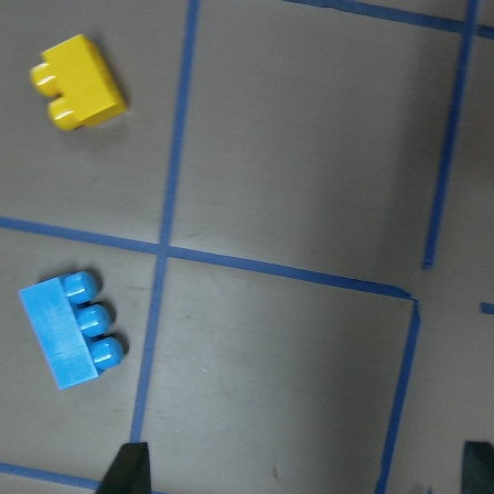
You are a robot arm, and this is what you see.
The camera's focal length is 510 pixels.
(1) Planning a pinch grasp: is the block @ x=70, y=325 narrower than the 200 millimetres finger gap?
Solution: Yes
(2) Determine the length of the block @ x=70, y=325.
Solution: Probably 95 millimetres.
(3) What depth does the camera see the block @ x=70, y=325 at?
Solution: It's 446 millimetres away.
